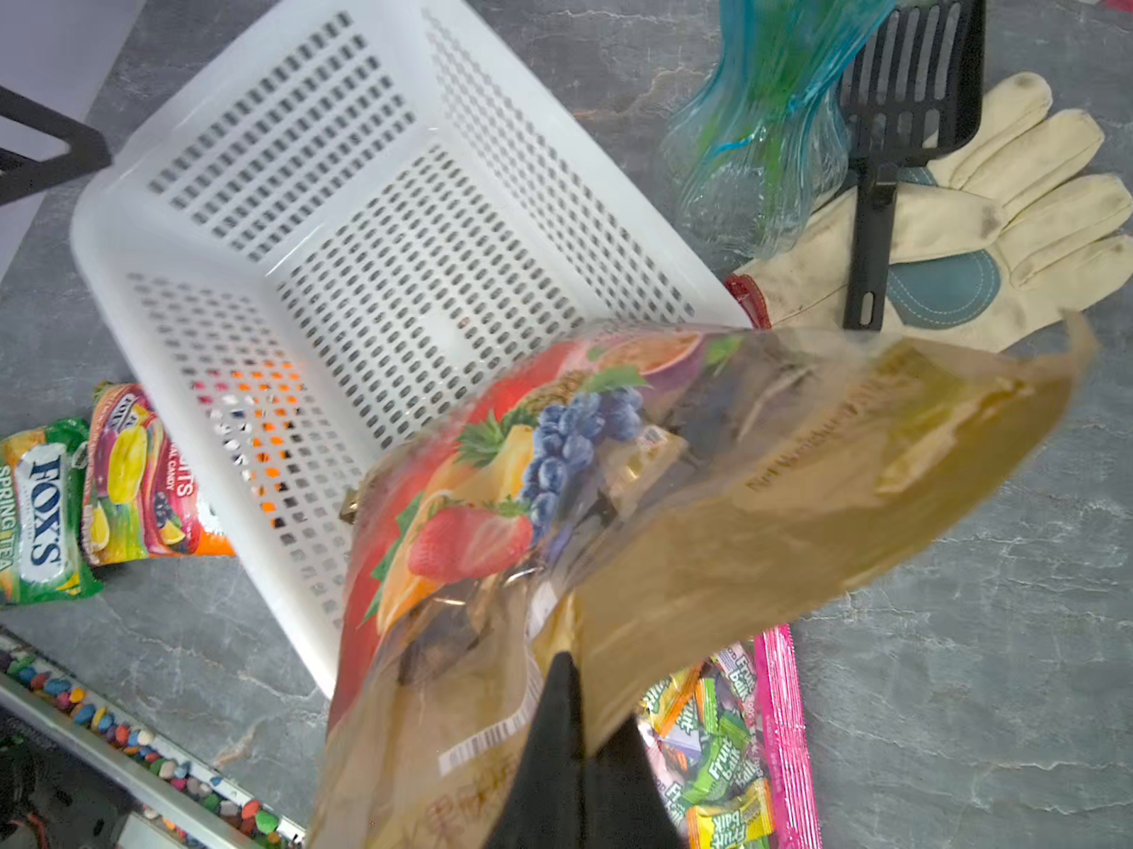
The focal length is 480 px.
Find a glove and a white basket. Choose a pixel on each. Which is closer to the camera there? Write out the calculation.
Glove: at (1005, 249), depth ≈ 30.5 cm
White basket: at (354, 225), depth ≈ 36.8 cm
Depths: 30.5 < 36.8
Answer: glove
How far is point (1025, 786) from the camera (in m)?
0.275
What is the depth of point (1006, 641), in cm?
28.6
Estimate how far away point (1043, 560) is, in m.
0.289
